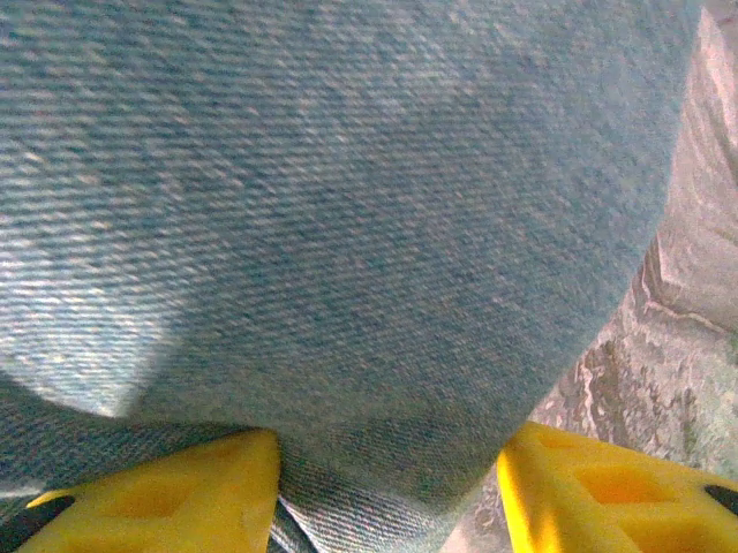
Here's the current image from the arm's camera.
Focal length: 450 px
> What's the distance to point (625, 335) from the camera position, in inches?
roughly 7.0 in
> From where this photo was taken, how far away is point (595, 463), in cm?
roughly 6.9 cm
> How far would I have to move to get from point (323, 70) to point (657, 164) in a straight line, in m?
roughly 0.060 m
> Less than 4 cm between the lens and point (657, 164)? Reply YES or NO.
NO
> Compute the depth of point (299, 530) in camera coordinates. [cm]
roughly 8.8 cm
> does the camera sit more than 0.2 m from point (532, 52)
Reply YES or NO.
NO
